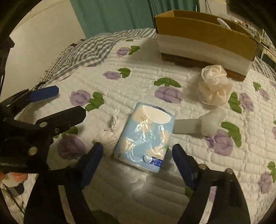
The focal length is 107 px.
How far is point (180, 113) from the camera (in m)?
0.153
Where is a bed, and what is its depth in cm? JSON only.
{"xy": [138, 82], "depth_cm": 20.5}
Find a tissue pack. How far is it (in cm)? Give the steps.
Location: (145, 136)
Edges: (124, 127), (168, 146)
Size in pixels = √((168 − 124)² + (146 − 127)²) = 48 px
Actual size ≈ 5.4 cm
Distance = focal length × actual size / size in pixels = 107 × 5.4 / 48 = 12.0 cm
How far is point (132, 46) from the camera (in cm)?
27.4
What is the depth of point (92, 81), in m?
0.219
